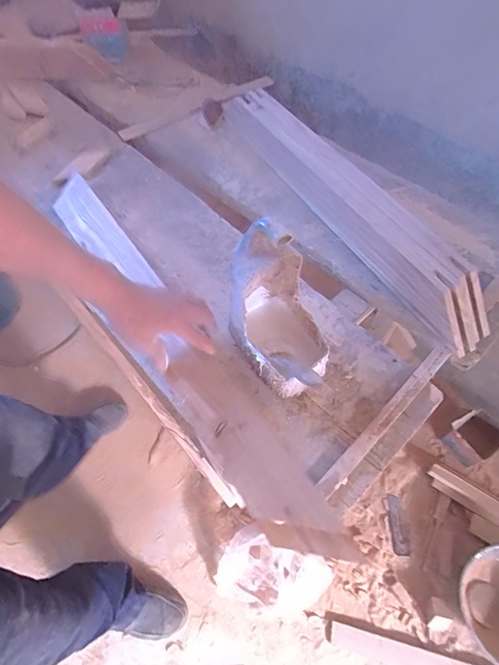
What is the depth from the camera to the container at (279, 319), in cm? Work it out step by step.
Opposite edges: (249, 227), (299, 395)
Physical size parallel to the image plane ≈ 23.1 cm
Apparent size = √((299 − 249)² + (395 − 227)²) = 175 px
Focal length ≈ 360 px
Distance from the camera = focal length × physical size / apparent size = 360 × 23.1 / 175 = 47.5 cm
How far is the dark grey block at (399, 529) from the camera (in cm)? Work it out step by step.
Opposite edges: (391, 494), (404, 557)
Physical size parallel to the image plane ≈ 18.6 cm
Apparent size = √((404 − 391)² + (557 − 494)²) = 64 px
Distance from the camera = focal length × physical size / apparent size = 360 × 18.6 / 64 = 104.6 cm
